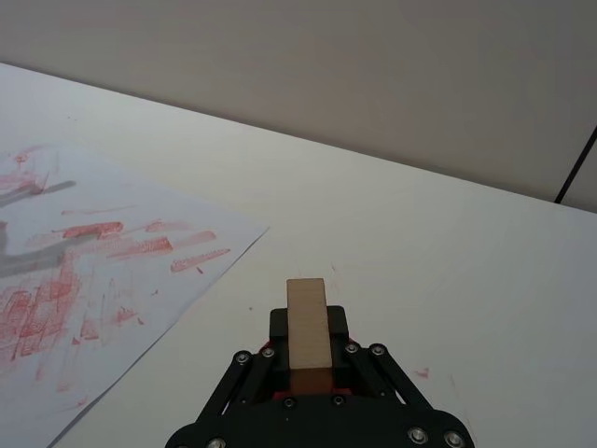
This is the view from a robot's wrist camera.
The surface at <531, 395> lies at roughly one hundred ninety-two millimetres from the camera.
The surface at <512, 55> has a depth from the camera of three hundred two millimetres.
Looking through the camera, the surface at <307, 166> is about three hundred sixty-five millimetres away.
